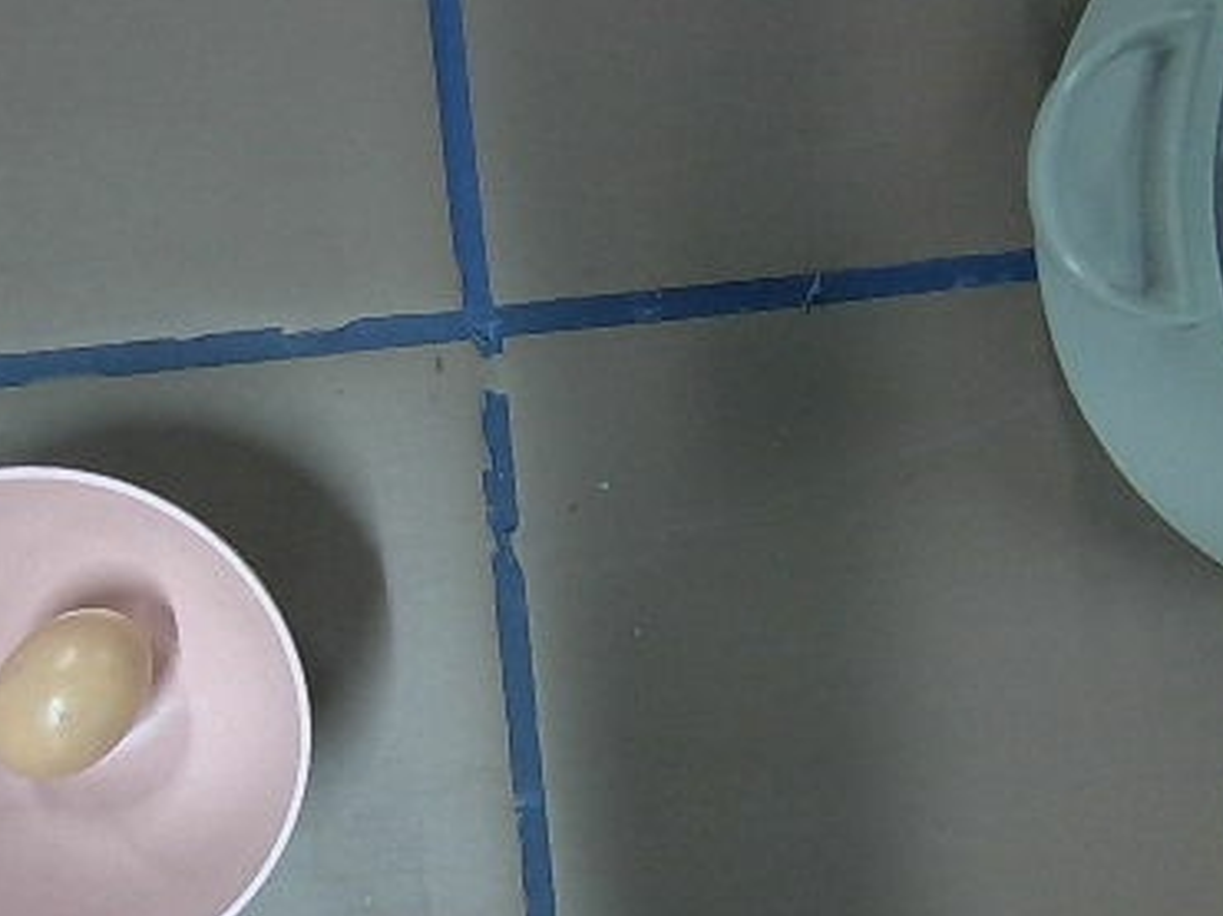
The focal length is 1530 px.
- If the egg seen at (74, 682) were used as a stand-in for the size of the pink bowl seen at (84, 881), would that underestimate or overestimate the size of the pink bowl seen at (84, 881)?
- underestimate
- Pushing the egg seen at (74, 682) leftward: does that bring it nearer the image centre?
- no
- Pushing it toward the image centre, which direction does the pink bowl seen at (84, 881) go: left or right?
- right
